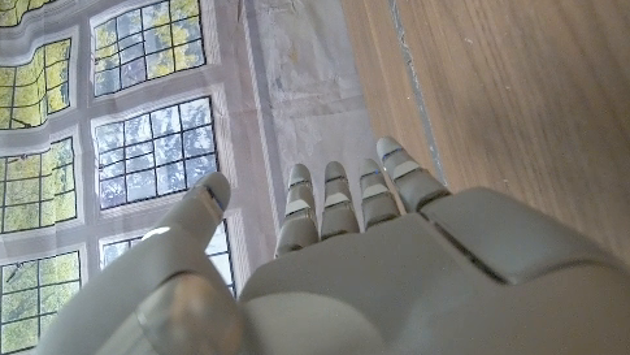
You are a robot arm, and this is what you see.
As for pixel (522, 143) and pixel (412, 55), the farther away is pixel (412, 55).
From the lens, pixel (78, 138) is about 58.2 centimetres away.
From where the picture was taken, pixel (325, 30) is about 56.6 centimetres away.
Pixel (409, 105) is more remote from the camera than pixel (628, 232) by 20.0 centimetres.
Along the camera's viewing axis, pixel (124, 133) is 56.6 centimetres out.
